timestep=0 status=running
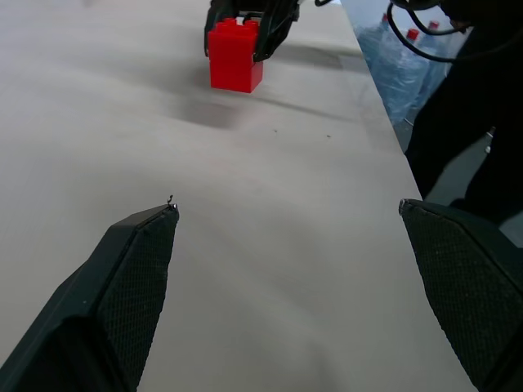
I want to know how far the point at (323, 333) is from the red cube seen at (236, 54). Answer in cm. 18.3
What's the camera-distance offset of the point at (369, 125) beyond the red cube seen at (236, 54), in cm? 6.3
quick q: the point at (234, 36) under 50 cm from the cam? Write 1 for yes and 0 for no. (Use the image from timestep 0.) 1
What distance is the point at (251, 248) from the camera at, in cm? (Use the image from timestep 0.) 16.8
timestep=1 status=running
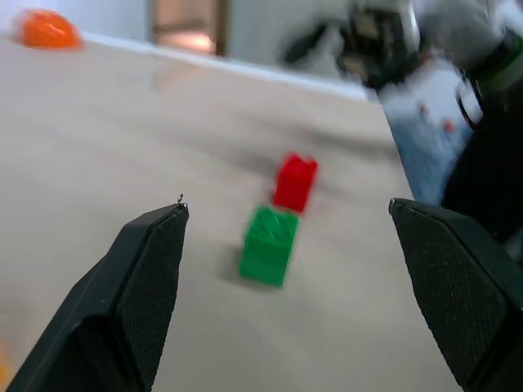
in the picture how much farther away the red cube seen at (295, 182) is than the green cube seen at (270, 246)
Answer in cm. 7.4
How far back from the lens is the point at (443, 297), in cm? 7.4
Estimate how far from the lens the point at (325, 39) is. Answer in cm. 27.7
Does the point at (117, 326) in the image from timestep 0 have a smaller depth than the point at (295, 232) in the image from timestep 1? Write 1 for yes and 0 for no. 1
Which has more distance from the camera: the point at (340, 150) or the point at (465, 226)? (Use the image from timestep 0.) point at (340, 150)
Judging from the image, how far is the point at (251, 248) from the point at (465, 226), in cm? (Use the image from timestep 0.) 11.0
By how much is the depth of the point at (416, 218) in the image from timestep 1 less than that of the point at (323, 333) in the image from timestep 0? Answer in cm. 5.5
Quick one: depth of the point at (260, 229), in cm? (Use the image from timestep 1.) 20.2
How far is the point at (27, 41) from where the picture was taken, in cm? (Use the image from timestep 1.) 61.8
